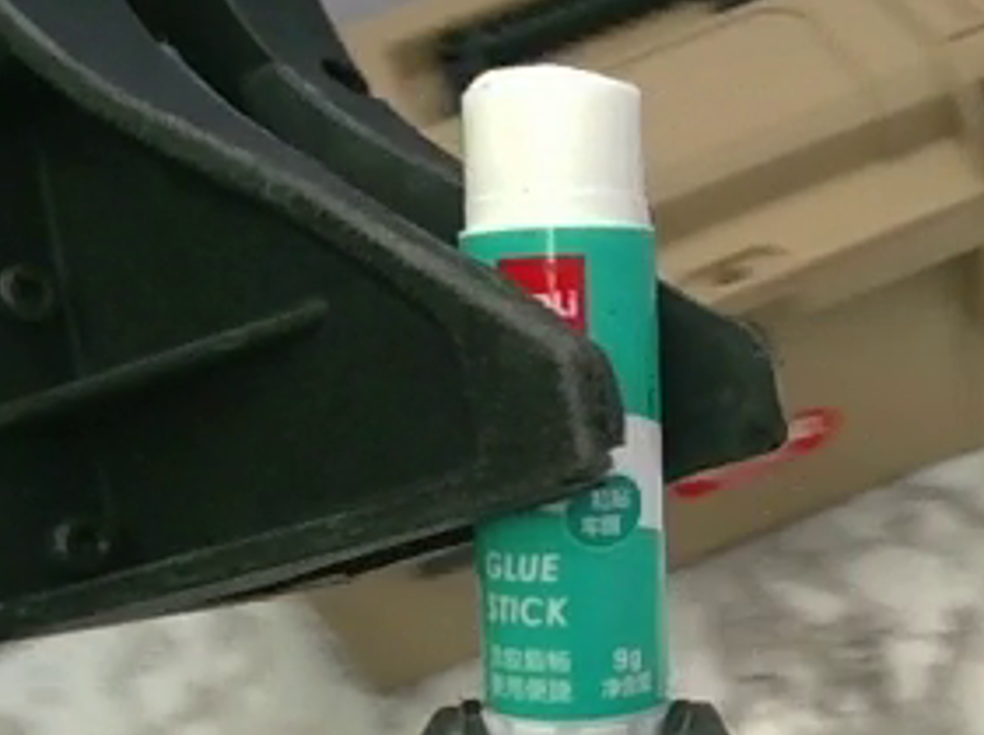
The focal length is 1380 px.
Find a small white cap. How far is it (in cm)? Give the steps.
Location: (551, 134)
Edges: (463, 149), (642, 145)
Apparent span = sqrt((642 - 463)^2 + (149 - 145)^2) = 179 px
Actual span ≈ 1.7 cm
Depth = focal length * actual span / apparent span = 1380 * 1.7 / 179 = 13.1 cm
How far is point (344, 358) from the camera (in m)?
0.138
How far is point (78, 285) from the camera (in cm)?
16.0
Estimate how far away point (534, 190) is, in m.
0.128
